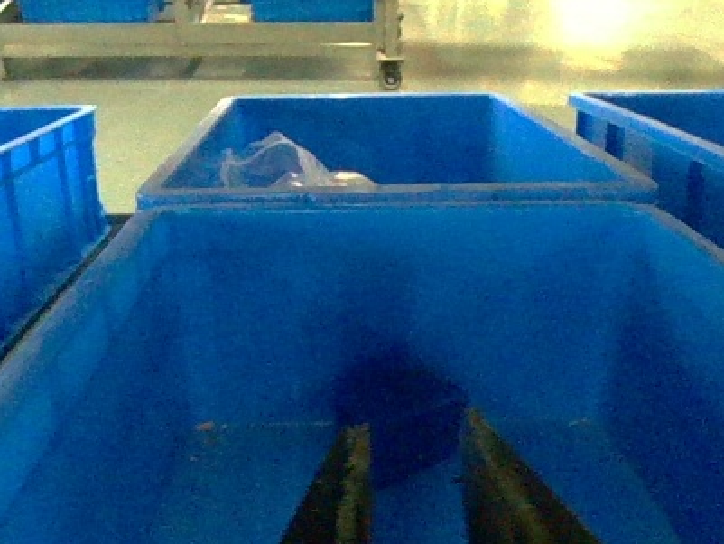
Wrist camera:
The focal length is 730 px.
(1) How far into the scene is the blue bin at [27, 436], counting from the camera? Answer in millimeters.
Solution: approximately 249 mm
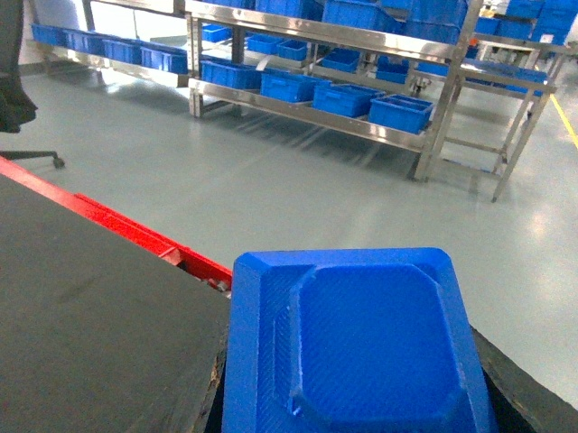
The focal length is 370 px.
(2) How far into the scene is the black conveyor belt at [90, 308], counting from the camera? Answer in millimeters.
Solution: approximately 398 mm
